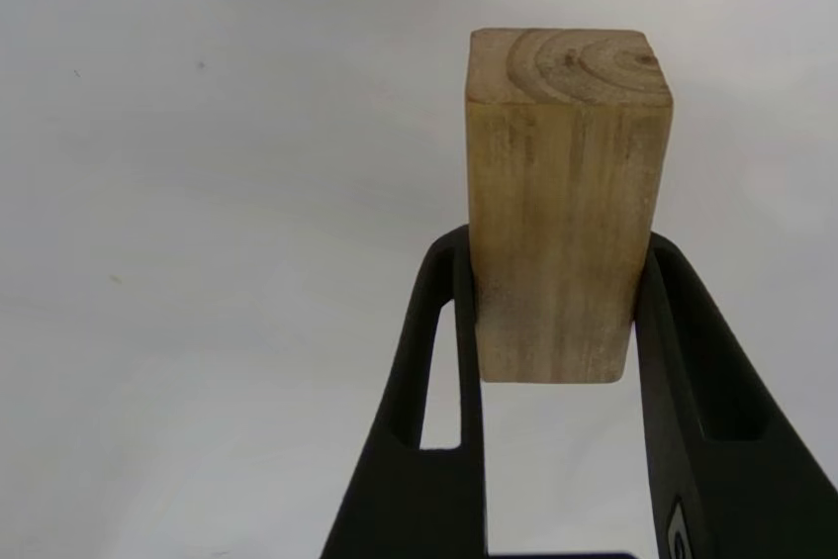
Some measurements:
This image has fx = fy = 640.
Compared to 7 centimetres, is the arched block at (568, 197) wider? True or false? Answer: false
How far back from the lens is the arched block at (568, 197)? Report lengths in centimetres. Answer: 9.7 centimetres
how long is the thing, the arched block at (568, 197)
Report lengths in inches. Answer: 2.5 inches
